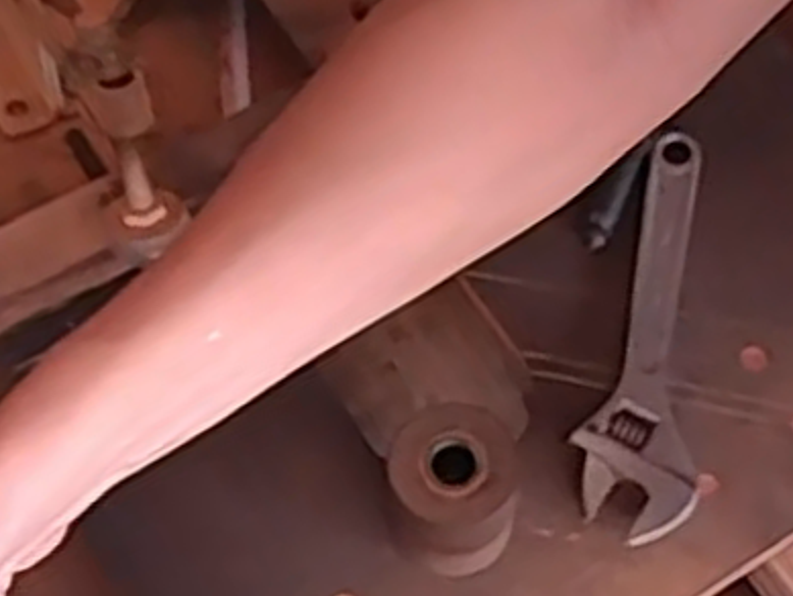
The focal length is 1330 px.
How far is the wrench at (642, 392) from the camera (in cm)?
57.5
